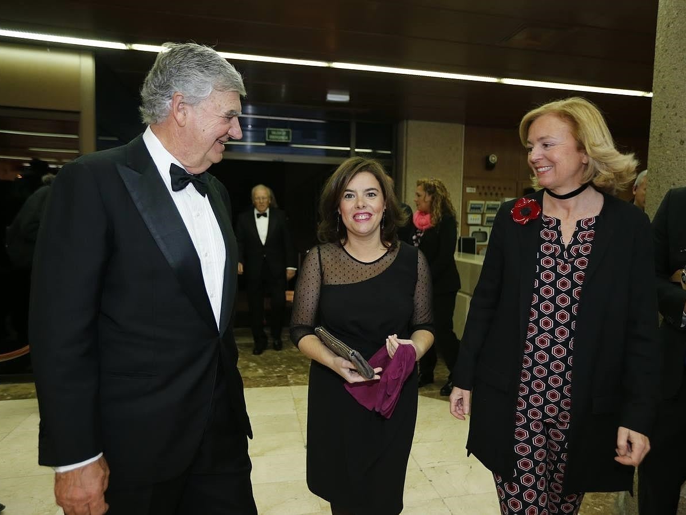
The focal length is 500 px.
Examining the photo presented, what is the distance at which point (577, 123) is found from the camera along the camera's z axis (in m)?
1.57

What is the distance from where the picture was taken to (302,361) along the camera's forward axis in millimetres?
5573

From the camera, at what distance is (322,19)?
13.4 ft

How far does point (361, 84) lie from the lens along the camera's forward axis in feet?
19.8

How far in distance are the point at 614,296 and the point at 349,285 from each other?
0.93m

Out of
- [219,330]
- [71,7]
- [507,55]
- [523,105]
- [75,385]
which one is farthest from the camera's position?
[523,105]

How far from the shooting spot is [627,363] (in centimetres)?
153

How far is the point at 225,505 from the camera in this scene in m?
1.59

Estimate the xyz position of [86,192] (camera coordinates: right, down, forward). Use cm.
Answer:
(-63, -16, 125)

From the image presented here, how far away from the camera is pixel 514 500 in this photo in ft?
5.45

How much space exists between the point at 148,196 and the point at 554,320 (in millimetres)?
1273

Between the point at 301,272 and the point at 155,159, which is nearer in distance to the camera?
the point at 155,159

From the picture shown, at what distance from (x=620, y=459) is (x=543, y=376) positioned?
1.11 ft

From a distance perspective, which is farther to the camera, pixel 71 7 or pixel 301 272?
pixel 71 7

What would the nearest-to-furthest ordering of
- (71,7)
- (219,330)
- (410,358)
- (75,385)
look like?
(75,385) < (219,330) < (410,358) < (71,7)

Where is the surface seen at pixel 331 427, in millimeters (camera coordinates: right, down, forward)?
(-45, 659, 1923)

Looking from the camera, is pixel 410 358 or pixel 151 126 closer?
pixel 151 126

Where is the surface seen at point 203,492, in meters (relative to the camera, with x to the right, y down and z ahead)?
(-0.44, 0.74, 1.58)

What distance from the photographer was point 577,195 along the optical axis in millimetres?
1634

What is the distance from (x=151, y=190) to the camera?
134cm

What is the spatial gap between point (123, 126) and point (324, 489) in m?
6.07

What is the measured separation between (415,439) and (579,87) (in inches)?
186

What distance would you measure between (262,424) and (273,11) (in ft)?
10.6
